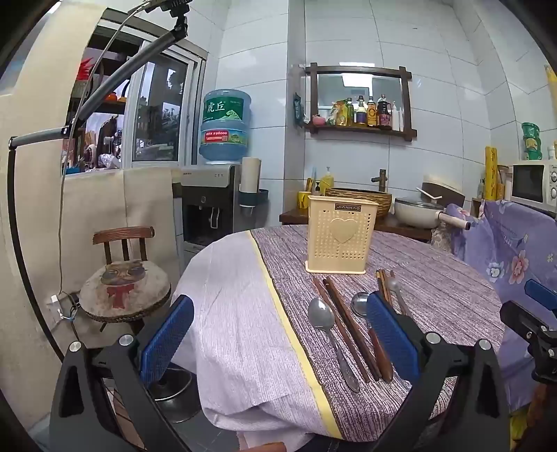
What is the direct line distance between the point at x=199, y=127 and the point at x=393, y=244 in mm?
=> 1140 millimetres
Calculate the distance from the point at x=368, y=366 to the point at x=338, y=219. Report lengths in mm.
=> 277 millimetres
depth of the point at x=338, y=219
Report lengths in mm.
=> 404 millimetres
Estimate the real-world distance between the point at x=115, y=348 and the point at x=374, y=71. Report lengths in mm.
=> 1693 millimetres
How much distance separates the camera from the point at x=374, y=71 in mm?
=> 1045 millimetres
